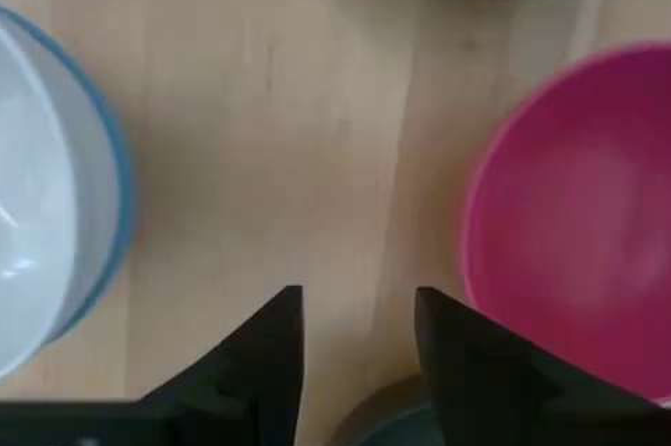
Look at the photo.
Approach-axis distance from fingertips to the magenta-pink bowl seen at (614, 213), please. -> It's 12.8 cm.
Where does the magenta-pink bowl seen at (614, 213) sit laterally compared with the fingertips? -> Estimate: 15.1 cm to the right.
